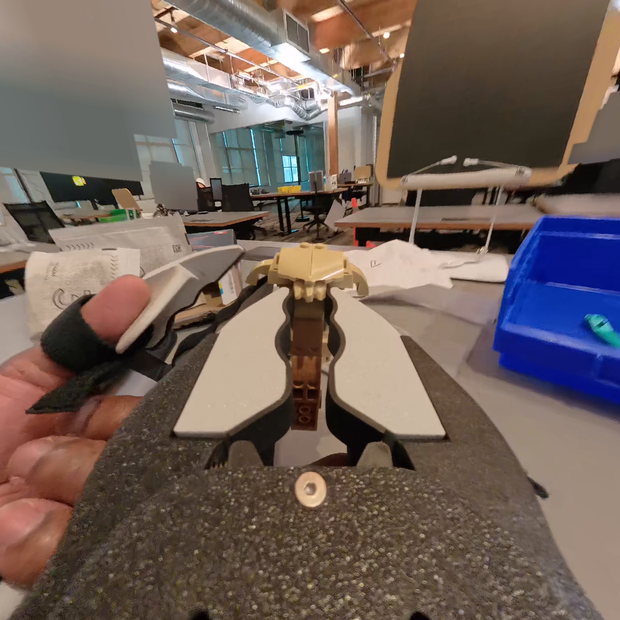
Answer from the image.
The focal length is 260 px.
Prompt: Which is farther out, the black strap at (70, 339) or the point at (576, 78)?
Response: the point at (576, 78)

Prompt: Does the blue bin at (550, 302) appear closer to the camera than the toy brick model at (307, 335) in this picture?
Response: no

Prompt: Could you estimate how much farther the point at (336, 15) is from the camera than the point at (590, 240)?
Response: roughly 393.2 cm

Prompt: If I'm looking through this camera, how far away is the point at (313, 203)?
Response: roughly 493.5 cm

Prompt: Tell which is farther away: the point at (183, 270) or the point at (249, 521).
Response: the point at (183, 270)

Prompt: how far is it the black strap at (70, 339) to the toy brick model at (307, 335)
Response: roughly 11.7 cm

